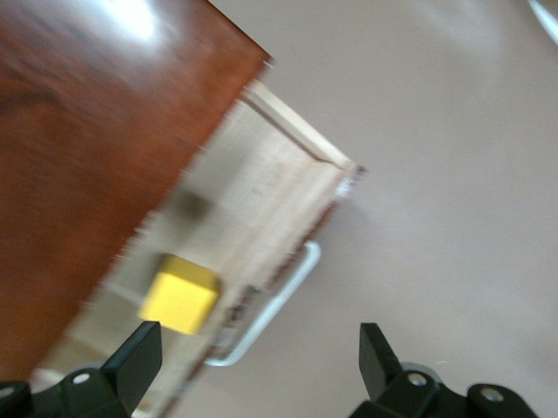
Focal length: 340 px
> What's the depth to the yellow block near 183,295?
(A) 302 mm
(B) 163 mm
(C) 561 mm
A
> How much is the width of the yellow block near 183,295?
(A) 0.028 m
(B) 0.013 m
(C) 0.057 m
C
